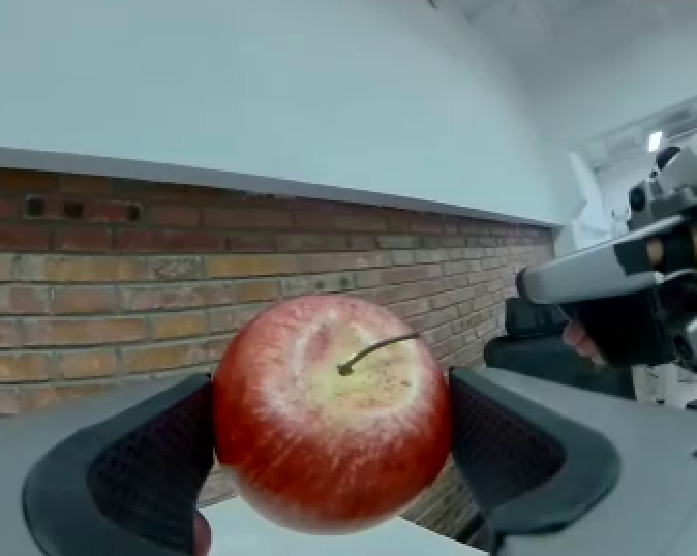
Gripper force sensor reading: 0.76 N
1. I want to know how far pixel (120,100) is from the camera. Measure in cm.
40.3 cm
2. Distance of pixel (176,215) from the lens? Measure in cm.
58.9 cm
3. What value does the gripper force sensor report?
The gripper force sensor reports 0.76 N.
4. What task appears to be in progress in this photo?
Gripping and holding an apple
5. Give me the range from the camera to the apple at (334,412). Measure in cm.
7.0 cm
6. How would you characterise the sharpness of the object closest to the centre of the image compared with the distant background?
The central object is reasonably sharp, whereas the distant background is softer and less detailed.
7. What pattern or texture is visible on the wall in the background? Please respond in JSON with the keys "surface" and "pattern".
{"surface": "wall", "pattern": "rows of bricks"}
